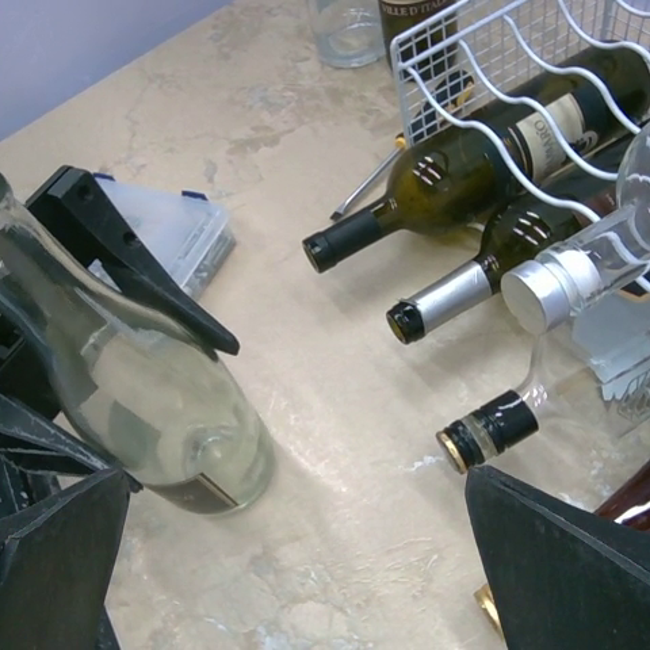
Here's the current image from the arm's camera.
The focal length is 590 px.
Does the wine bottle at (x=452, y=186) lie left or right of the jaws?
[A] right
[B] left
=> A
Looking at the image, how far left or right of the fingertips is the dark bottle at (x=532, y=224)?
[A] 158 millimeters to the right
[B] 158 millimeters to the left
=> A
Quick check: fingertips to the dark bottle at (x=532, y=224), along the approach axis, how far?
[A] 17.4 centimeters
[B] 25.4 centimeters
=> B
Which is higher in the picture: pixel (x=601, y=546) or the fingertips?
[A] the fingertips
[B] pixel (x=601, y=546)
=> A
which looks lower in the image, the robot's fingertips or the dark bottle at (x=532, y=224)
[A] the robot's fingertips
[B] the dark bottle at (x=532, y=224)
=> A
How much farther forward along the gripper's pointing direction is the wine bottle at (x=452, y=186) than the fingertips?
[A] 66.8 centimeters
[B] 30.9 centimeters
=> B
